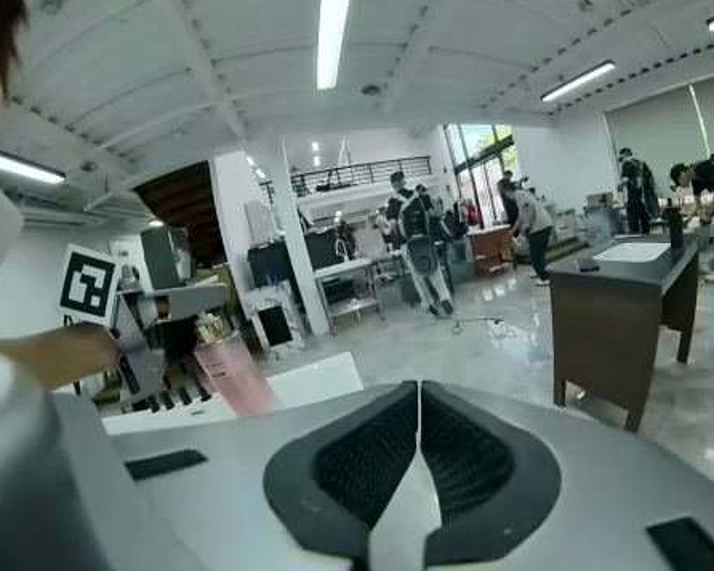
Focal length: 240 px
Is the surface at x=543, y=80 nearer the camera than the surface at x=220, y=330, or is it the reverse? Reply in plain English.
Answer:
I'd say the surface at x=220, y=330.
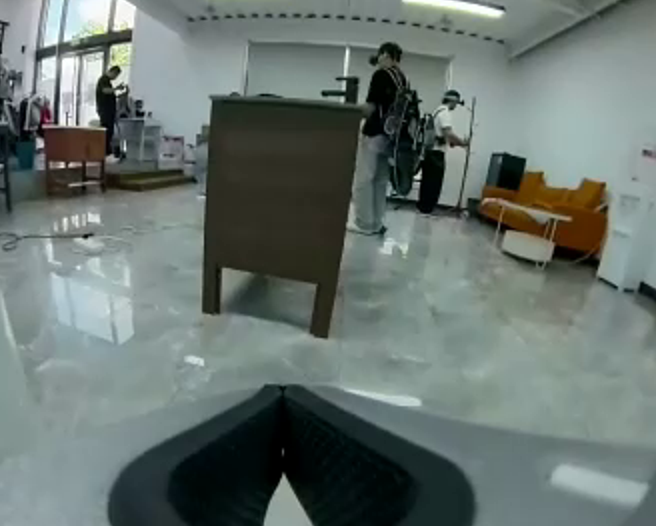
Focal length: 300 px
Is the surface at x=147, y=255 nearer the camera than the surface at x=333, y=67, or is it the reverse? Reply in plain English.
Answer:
I'd say the surface at x=147, y=255.
